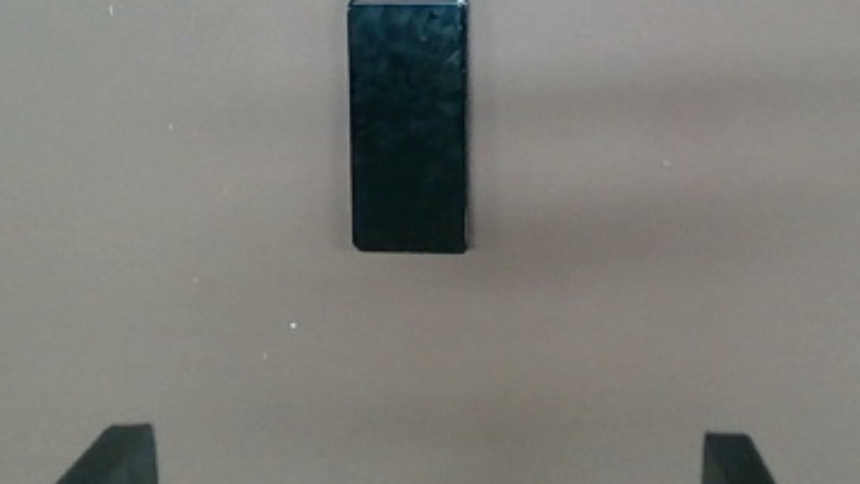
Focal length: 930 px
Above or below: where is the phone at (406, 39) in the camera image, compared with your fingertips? Above
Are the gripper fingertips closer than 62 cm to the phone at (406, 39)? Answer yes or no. Yes
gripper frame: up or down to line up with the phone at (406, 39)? Up
